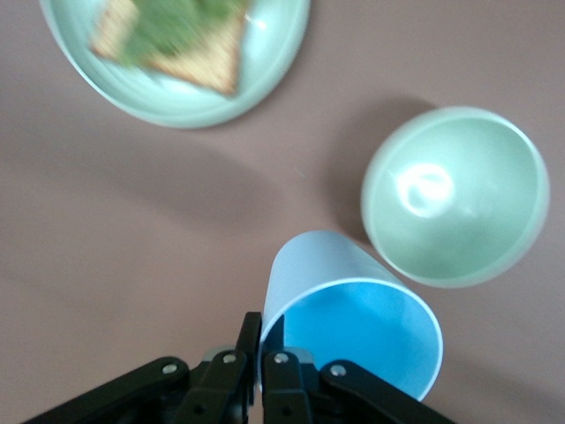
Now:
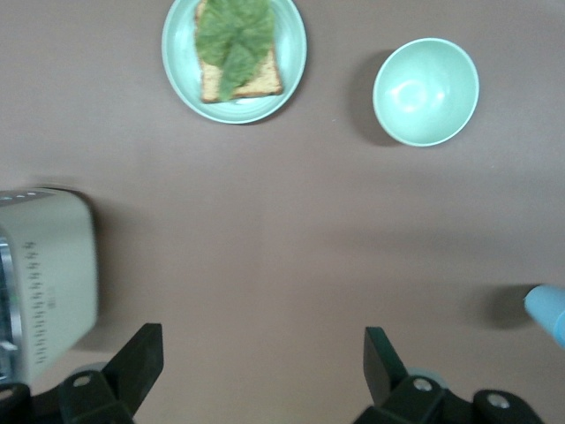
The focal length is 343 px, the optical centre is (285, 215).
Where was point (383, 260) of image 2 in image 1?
hidden
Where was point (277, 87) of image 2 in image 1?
[224, 83]
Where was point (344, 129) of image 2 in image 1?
[309, 193]
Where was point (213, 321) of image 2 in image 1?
[10, 380]
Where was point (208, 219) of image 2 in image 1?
[50, 237]
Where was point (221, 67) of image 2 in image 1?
[139, 6]
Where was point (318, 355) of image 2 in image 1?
out of view
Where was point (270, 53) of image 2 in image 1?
[233, 22]
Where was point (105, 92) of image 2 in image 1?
out of view
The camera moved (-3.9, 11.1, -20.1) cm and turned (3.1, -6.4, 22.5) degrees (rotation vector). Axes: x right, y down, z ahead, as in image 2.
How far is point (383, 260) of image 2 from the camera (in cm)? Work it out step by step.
Match in image 1: hidden, so can't triangulate
Depth by eye ≈ 54.9 cm
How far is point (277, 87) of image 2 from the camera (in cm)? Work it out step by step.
Match in image 1: (224, 83)
Lens distortion: small
Without the rotation = (224, 83) rotated by (-3.1, 6.4, -22.5) degrees = (222, 131)
Parallax in x = 222 − 277 = -55 px
Pixels from centre = 222 − 285 = -63 px
Depth = (focal length × move right − pixels from centre × move ahead) ÷ parallax = (343 × (-3.9) − (-63) × (-20.1)) ÷ (-55) = (-1337.7 − 1266.3) ÷ (-55) = -2604 ÷ (-55) = 47.3 cm
